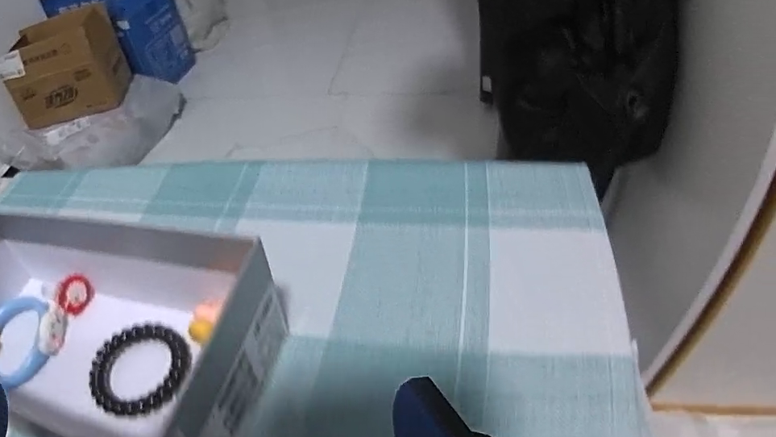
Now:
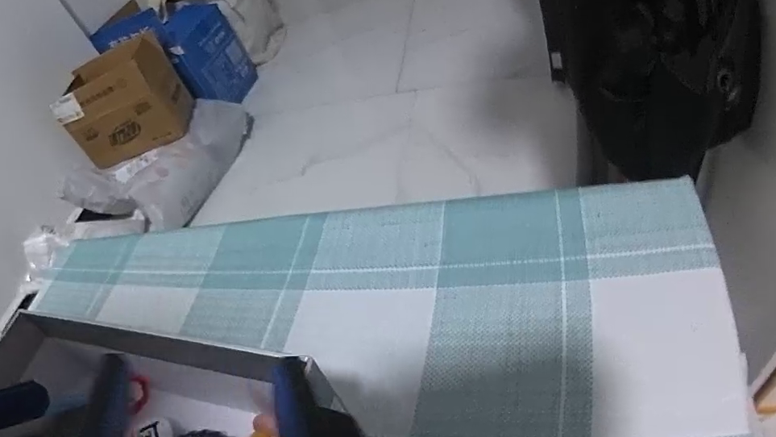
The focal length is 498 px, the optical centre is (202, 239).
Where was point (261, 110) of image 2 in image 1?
[194, 93]
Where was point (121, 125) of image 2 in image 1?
[59, 88]
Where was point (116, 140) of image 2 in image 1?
[52, 103]
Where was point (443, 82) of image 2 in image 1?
[374, 90]
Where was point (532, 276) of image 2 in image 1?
[439, 222]
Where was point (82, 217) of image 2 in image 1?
[9, 173]
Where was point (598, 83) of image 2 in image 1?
[518, 95]
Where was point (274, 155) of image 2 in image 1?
[202, 136]
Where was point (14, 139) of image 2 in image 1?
out of view
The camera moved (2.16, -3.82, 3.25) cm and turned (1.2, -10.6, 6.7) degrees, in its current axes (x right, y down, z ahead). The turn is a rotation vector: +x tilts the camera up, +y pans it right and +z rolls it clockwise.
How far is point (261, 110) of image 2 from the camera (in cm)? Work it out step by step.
Same point in image 1: (194, 93)
Lens distortion: small
With the camera's turn undone = (194, 93) rotated by (-1.2, 10.6, -6.7) degrees = (270, 99)
Disparity in y = 99 - 110 = -11 px
Pixels from centre = 99 - 239 = -140 px
Depth = (focal length * move down - pixels from centre * move ahead) / disparity = (498 * (-3.82) - (-140) * 3.25) / (-11) = (-1902.36 - (-455)) / (-11) = -1447.36 / (-11) = 131.6 cm
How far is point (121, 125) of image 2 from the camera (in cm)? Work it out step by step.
Same point in image 1: (59, 88)
Lens distortion: too large to triangulate
Depth by eye ≈ 113.5 cm
